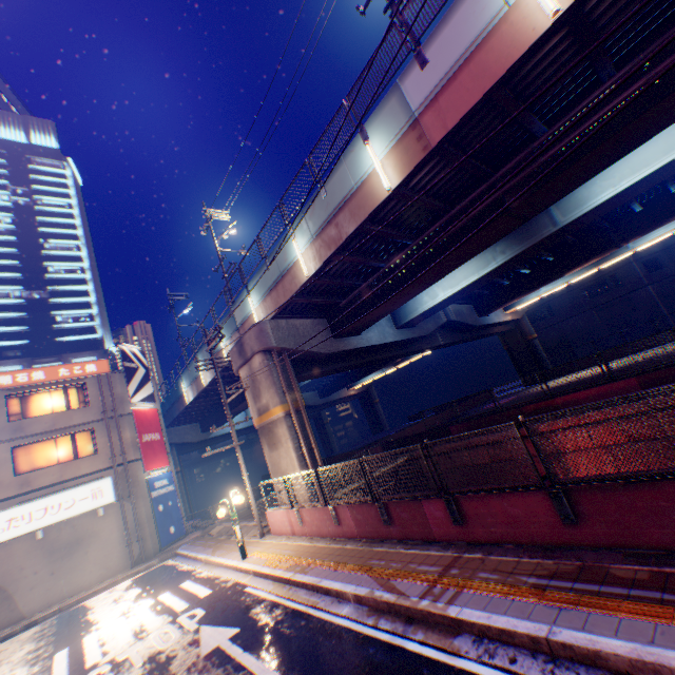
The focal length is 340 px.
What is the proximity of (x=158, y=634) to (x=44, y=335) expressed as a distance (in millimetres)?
49432

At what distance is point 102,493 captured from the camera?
1962 cm

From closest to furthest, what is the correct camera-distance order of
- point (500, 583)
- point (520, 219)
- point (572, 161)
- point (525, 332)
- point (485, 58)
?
point (500, 583), point (485, 58), point (572, 161), point (520, 219), point (525, 332)

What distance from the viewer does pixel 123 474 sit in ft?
68.0

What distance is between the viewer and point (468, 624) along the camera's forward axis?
5.03m

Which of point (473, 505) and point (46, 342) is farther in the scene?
point (46, 342)

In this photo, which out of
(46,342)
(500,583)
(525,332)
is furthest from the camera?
(46,342)

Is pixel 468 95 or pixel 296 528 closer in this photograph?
pixel 468 95

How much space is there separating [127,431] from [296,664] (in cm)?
2046

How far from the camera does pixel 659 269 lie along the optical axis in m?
37.4

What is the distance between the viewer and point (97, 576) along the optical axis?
18297 mm

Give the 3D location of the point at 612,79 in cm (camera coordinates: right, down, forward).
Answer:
(705, -662, 866)

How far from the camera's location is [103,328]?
48781 mm

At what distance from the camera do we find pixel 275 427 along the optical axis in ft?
53.3

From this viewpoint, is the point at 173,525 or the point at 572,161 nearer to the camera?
the point at 572,161

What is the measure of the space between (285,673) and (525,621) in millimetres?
4043

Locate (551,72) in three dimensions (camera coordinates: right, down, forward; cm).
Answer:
(532, -661, 841)

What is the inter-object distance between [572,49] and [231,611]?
16459 millimetres

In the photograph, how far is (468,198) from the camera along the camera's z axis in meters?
11.8

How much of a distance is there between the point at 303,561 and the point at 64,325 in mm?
51973

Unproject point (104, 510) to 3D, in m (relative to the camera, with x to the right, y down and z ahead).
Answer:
(-13.47, 10.05, 19.55)

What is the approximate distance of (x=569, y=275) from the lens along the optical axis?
2870cm

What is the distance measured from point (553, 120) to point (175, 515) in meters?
28.4
